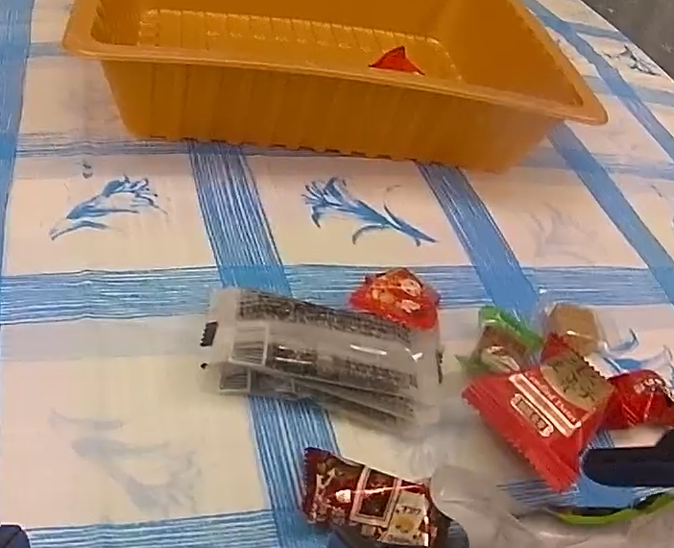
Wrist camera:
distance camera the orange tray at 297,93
33.4 centimetres.
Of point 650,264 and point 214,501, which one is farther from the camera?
Farther: point 650,264
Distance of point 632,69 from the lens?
Roughly 59.5 centimetres from the viewpoint.
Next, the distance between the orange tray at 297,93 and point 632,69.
Around 40.3 centimetres, point to point.
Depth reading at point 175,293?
Depth: 27.8 centimetres.
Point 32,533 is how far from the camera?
19.1 centimetres from the camera.
